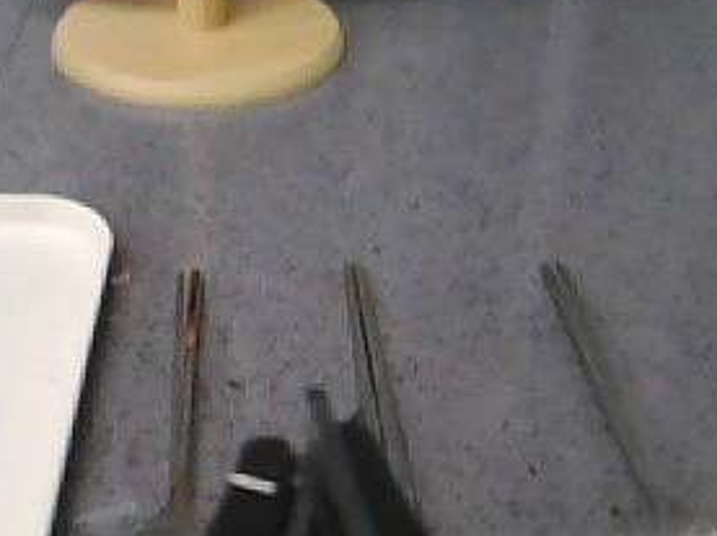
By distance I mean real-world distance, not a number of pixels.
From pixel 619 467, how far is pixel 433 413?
60mm

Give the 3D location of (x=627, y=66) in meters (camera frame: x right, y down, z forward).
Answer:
(0.135, -0.102, 0.646)

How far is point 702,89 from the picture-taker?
627 millimetres

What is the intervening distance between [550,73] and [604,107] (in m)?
0.04

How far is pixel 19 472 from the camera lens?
383mm

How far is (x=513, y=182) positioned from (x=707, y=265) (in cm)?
8.9

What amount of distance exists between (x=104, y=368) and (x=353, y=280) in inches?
3.93

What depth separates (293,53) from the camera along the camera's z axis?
2.015 feet

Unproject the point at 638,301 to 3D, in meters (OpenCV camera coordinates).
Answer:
(0.102, 0.012, 0.475)

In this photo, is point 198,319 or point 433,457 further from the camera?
point 198,319

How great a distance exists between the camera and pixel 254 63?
604 millimetres

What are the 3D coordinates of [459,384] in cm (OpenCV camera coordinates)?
(3.3, 3.9, 43.1)

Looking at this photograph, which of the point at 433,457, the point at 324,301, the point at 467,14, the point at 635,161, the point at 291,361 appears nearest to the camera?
the point at 433,457

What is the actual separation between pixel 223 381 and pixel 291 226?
0.10 meters

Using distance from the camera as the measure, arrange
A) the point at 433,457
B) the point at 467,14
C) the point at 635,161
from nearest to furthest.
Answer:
the point at 433,457, the point at 635,161, the point at 467,14

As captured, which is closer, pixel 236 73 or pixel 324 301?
pixel 324 301

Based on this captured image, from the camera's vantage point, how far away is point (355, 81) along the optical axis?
61.9 cm

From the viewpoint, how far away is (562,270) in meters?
0.49

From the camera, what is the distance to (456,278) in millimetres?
482

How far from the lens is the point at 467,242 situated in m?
0.50

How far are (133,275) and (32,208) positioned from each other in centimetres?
5.1

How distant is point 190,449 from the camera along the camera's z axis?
39.7cm

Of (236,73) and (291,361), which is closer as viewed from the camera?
(291,361)
